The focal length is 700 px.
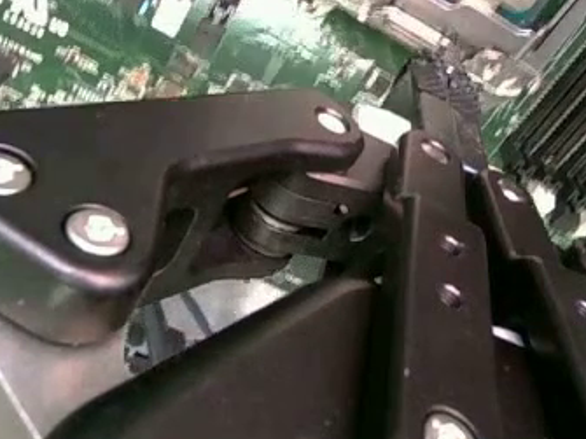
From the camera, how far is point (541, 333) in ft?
0.30

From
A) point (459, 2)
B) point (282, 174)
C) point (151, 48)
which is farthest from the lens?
point (151, 48)

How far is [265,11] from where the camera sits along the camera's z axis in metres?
0.19

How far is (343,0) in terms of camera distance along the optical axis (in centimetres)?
17.6

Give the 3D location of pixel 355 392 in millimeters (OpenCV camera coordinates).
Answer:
(7, 18, 73)

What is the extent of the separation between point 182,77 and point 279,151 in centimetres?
10.9

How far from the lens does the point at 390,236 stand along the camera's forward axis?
0.10 meters

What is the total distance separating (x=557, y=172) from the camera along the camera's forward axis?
20.1 centimetres

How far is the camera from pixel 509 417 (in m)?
0.08

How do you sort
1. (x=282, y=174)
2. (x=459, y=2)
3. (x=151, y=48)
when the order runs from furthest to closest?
(x=151, y=48)
(x=459, y=2)
(x=282, y=174)

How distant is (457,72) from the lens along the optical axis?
0.555 ft

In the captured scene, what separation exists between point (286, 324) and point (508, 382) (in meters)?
0.03

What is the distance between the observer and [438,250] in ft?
0.29

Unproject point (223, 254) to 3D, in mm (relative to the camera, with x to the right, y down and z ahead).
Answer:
(-10, 5, 110)

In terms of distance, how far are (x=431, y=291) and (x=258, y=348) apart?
0.071 ft

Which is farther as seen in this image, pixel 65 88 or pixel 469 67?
pixel 65 88

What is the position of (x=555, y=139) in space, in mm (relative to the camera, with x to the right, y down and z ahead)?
(77, -23, 197)

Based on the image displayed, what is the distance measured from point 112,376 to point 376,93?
0.463ft

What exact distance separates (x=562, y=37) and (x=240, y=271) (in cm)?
12.1

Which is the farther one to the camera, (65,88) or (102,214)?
(65,88)

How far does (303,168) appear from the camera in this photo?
0.11 meters

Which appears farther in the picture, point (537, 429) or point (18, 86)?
point (18, 86)
